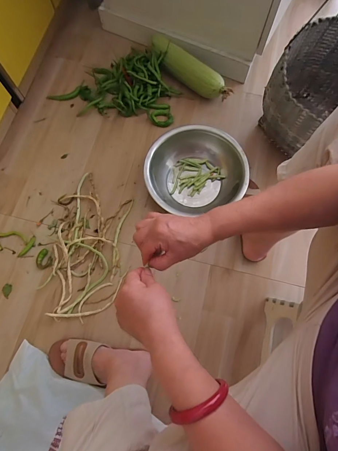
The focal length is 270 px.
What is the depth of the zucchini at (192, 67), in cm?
87.5
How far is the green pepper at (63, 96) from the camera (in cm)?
92.0
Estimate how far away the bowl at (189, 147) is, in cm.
76.8
